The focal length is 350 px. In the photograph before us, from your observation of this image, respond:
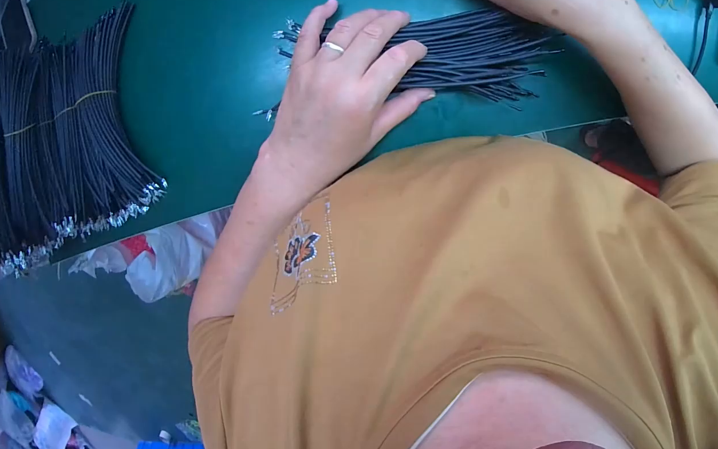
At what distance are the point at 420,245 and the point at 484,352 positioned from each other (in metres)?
0.077

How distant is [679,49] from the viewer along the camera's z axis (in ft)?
0.784

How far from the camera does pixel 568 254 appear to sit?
16.3 cm

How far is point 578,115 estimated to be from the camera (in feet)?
0.940

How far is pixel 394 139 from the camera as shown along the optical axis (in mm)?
299

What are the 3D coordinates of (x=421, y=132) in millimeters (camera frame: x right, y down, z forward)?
(54, -81, 301)

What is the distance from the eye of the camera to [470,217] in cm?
19.9

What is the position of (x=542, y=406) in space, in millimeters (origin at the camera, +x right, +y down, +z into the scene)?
(77, 85, 127)

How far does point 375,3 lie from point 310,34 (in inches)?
2.85

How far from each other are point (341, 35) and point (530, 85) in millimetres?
174

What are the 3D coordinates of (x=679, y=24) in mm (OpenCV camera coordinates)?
(351, -233, 224)

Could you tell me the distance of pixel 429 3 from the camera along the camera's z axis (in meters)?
0.260

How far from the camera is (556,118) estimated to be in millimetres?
286

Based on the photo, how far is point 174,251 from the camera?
0.649m

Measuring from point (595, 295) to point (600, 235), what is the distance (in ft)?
0.169

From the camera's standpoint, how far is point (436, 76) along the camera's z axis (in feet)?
0.865
